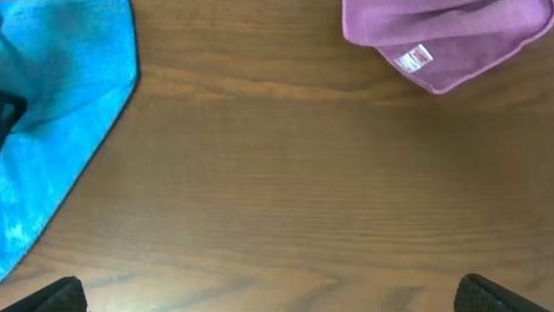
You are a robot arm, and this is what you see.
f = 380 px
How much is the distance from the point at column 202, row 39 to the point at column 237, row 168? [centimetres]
They're about 14.7 centimetres apart.
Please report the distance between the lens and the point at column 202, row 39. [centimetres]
Approximately 41.2 centimetres.
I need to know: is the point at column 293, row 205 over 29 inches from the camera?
No
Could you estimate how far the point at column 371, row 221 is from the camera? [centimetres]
About 37.5 centimetres from the camera.
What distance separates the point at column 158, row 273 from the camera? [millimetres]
That's 358 millimetres.
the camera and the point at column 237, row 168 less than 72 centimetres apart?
Yes
